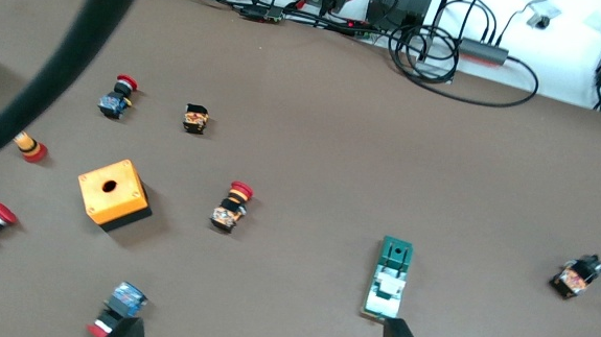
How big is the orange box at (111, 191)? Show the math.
Real span ≈ 9.2 cm
Endpoints: (103, 168), (124, 225)
Span in the image = √((124 − 103)² + (225 − 168)²) = 61 px
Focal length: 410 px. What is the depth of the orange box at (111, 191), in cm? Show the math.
Depth = focal length × real span / span in the image = 410 × 9.2 / 61 = 61.8 cm
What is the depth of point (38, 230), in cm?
63.0
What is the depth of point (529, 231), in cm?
64.8
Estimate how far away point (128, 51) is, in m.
0.823
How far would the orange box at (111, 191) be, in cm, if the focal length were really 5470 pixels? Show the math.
Depth = focal length × real span / span in the image = 5470 × 9.2 / 61 = 825.0 cm
